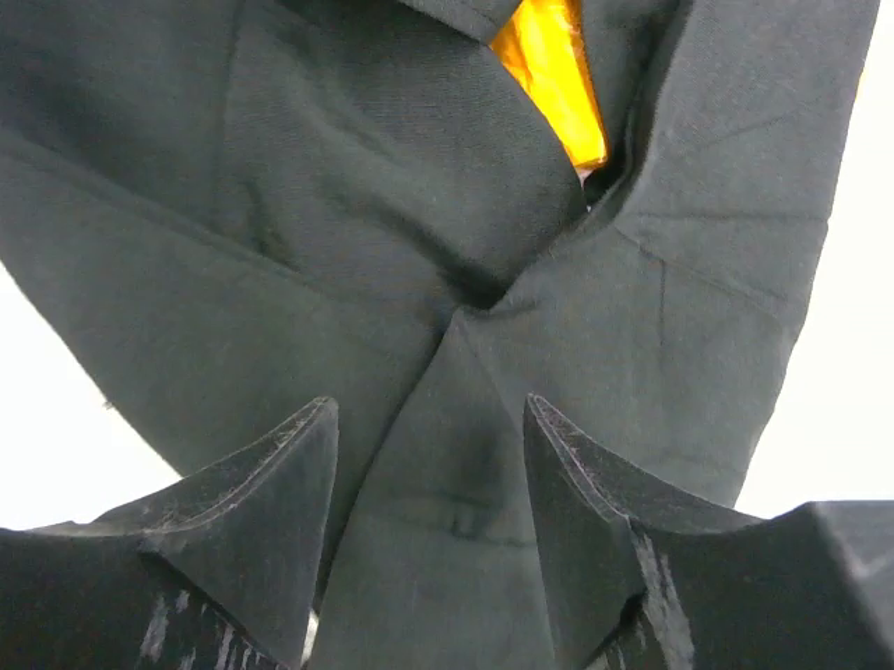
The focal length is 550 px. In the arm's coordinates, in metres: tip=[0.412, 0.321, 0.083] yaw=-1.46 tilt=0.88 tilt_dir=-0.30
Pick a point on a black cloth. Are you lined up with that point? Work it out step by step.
Black cloth: at (274, 205)
Where the gripper would land if it went straight down: (393, 393)
Error right in the image ≈ -0.030 m
Error up in the image ≈ 0.061 m
Image right, in the arm's axes = (cos(yaw), sin(yaw)) = (cos(-1.46), sin(-1.46)) = (0.111, -0.994)
Image up, in the arm's axes = (-sin(yaw), cos(yaw)) = (0.994, 0.111)
Move = error right × image right + error up × image up = -0.030 × (0.111, -0.994) + 0.061 × (0.994, 0.111) = (0.057, 0.037) m
New position = tip + move = (0.412, 0.321) + (0.057, 0.037) = (0.469, 0.358) m
Length of the move = √(0.057² + 0.037²) = 0.068 m
Lined up (within 0.02 m)? 0.068 ≥ 0.02, so no
